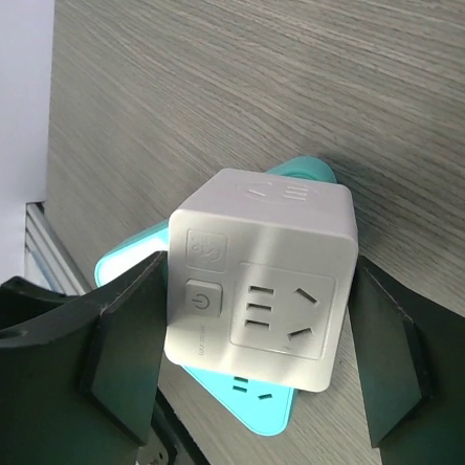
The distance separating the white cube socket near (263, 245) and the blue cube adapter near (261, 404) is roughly 13.6 cm.
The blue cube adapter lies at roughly 22.2 cm from the camera.
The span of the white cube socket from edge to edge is 5.7 cm.
